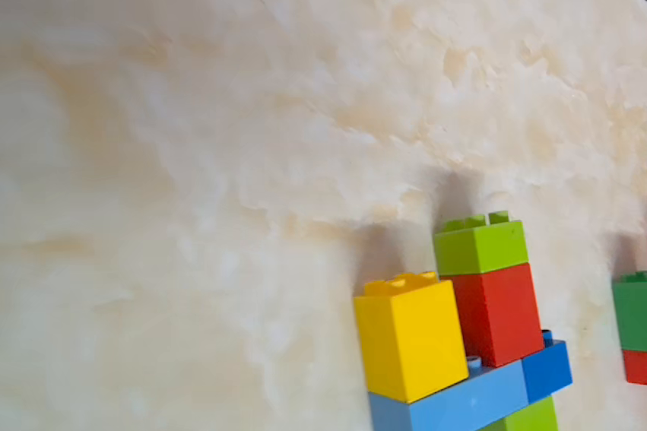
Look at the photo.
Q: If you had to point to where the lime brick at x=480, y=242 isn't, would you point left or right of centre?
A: Left
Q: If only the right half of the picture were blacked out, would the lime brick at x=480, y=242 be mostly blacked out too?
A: Yes
